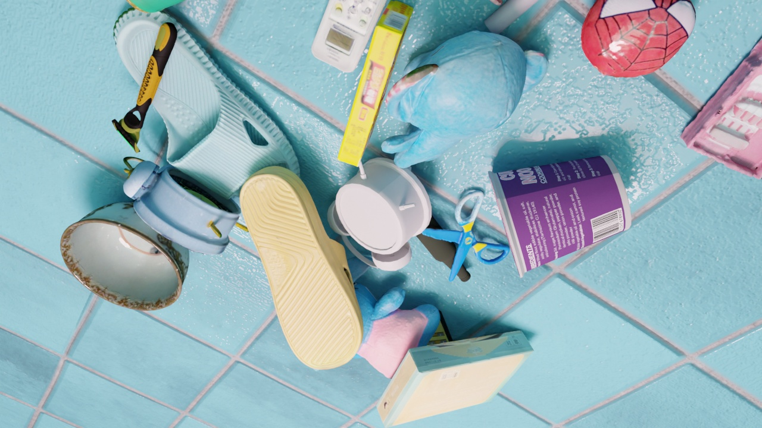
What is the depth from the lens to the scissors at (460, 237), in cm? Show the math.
Edges: (467, 191), (499, 261)
Actual size across the line of sight ~ 9.5 cm
Size in pixels = sqrt((499 - 467)**2 + (261 - 191)**2) = 77 px
Focal length ~ 550 px
Depth = focal length * actual size / size in pixels = 550 * 9.5 / 77 = 67.9 cm
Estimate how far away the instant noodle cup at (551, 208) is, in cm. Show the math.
Edges: (503, 224), (625, 188)
Actual size across the line of sight ~ 13.9 cm
Size in pixels = sqrt((625 - 503)**2 + (224 - 188)**2) = 127 px
Depth = focal length * actual size / size in pixels = 550 * 13.9 / 127 = 60.2 cm
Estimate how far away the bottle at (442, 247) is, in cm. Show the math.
Edges: (428, 225), (469, 278)
Actual size across the line of sight ~ 8.5 cm
Size in pixels = sqrt((469 - 428)**2 + (278 - 225)**2) = 67 px
Depth = focal length * actual size / size in pixels = 550 * 8.5 / 67 = 69.8 cm
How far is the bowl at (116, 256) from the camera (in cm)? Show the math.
Edges: (76, 221), (174, 302)
Actual size across the line of sight ~ 17.0 cm
Size in pixels = sqrt((174 - 76)**2 + (302 - 221)**2) = 127 px
Depth = focal length * actual size / size in pixels = 550 * 17.0 / 127 = 73.6 cm
